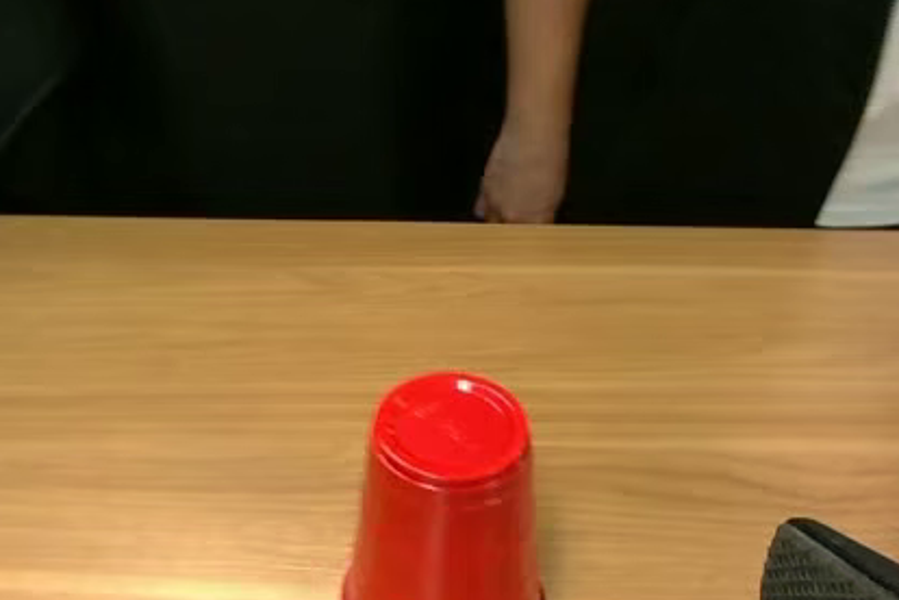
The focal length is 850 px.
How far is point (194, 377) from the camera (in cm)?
53.8
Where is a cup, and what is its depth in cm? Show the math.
Location: (444, 594)
Edges: (357, 534), (533, 534)
Apparent span = 533 - 357 = 176 px
Physical span: about 7.1 cm
Depth = focal length * physical span / apparent span = 850 * 7.1 / 176 = 34.3 cm
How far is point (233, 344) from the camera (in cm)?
56.5
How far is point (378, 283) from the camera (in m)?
0.619
